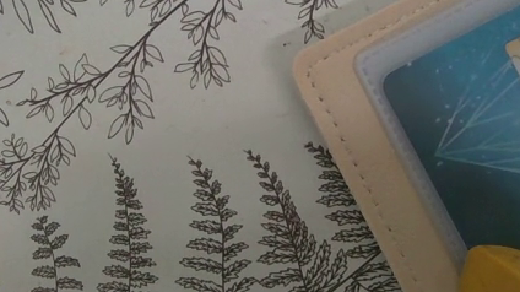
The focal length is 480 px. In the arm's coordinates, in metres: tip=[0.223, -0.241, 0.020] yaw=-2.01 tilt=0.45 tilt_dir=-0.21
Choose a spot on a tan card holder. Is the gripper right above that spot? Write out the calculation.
Tan card holder: pixel (339, 102)
Spot straight below the gripper: (232, 250)
Error right in the picture ≈ 0.022 m
Error up in the picture ≈ 0.033 m
Picture right, in the arm's axes = (cos(yaw), sin(yaw)) = (cos(-2.01), sin(-2.01)) = (-0.425, -0.905)
Picture up, in the arm's axes = (-sin(yaw), cos(yaw)) = (0.905, -0.425)
Move = error right × picture right + error up × picture up = 0.022 × (-0.425, -0.905) + 0.033 × (0.905, -0.425) = (0.021, -0.034) m
New position = tip + move = (0.223, -0.241) + (0.021, -0.034) = (0.244, -0.275) m
Length of the move = √(0.021² + (-0.034)²) = 0.040 m
Lined up (within 0.02 m)? 0.040 ≥ 0.02, so no
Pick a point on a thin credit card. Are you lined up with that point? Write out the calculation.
Thin credit card: pixel (503, 111)
Spot straight below the gripper: (232, 250)
Error right in the picture ≈ 0.054 m
Error up in the picture ≈ 0.031 m
Picture right, in the arm's axes = (cos(yaw), sin(yaw)) = (cos(-2.01), sin(-2.01)) = (-0.425, -0.905)
Picture up, in the arm's axes = (-sin(yaw), cos(yaw)) = (0.905, -0.425)
Move = error right × picture right + error up × picture up = 0.054 × (-0.425, -0.905) + 0.031 × (0.905, -0.425) = (0.005, -0.062) m
New position = tip + move = (0.223, -0.241) + (0.005, -0.062) = (0.228, -0.303) m
Length of the move = √(0.005² + (-0.062)²) = 0.062 m
Lined up (within 0.02 m)? 0.062 ≥ 0.02, so no
